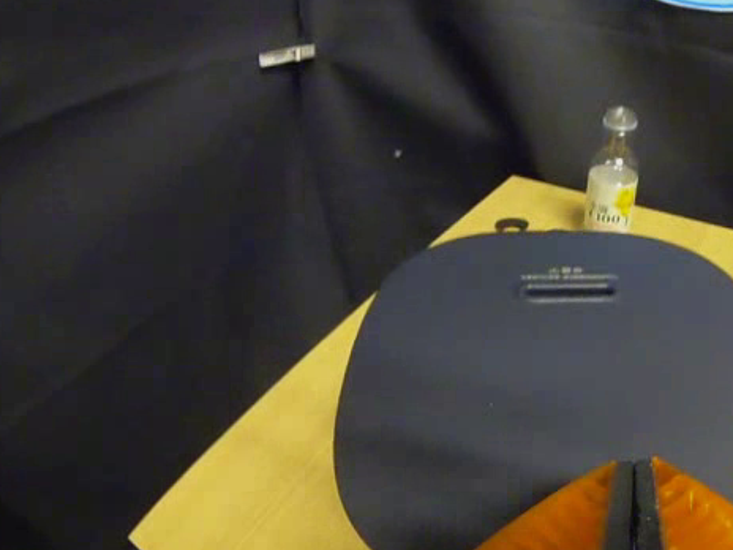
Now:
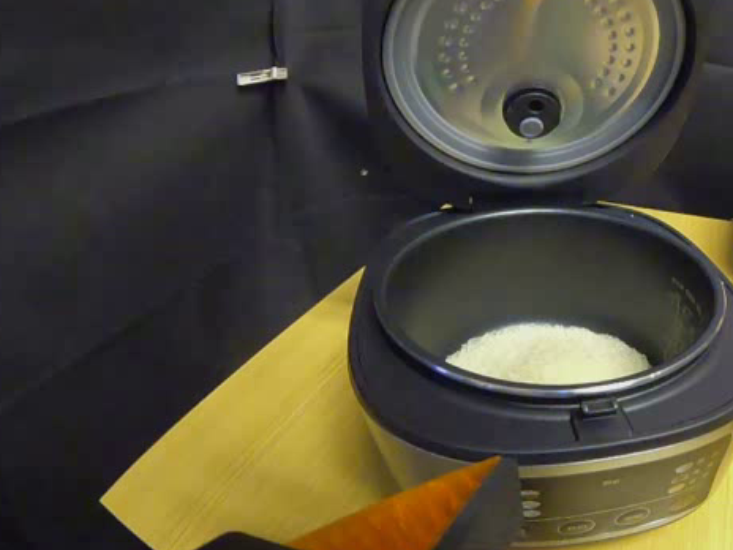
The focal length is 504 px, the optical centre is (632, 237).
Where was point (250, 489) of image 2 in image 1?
[277, 534]
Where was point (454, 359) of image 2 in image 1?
hidden
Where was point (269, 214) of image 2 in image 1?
[297, 199]
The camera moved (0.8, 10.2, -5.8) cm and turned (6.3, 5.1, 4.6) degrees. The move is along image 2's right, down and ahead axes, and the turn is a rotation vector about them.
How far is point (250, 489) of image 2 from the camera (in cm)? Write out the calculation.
In image 1: (277, 534)
Lens distortion: too large to triangulate
Estimated depth ≈ 23.6 cm
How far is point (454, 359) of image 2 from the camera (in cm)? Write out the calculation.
In image 1: hidden, so can't triangulate
Estimated depth ≈ 33.5 cm
